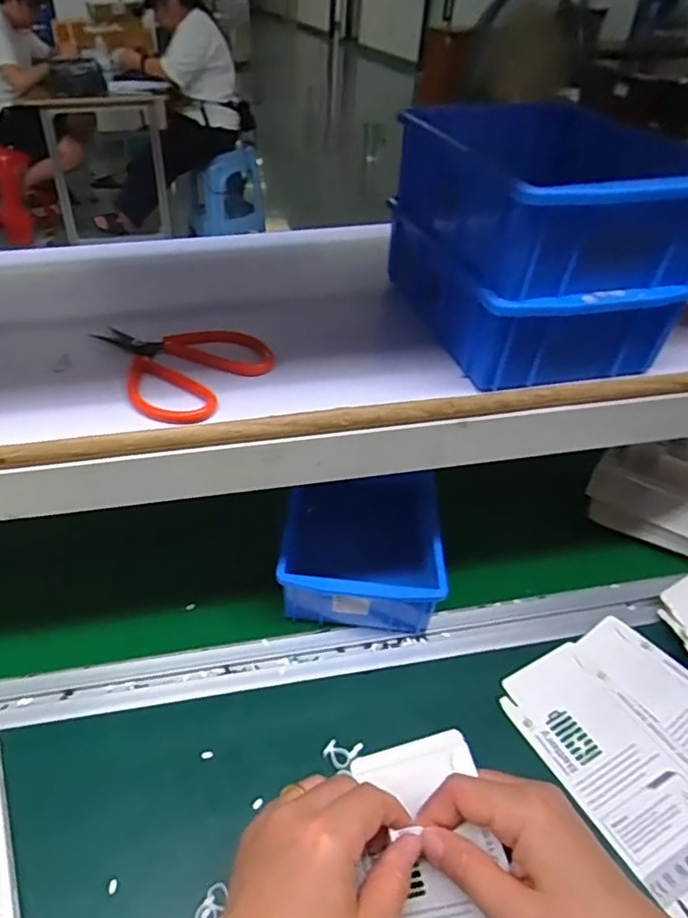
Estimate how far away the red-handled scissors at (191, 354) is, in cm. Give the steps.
Edges: (95, 338), (263, 342)
Real span across the view ≈ 11.3 cm
Span in the image = √((263 - 95)² + (342 - 338)²) = 168 px
Focal length ≈ 590 px
Distance from the camera = focal length · real span / span in the image = 590 · 11.3 / 168 = 39.7 cm
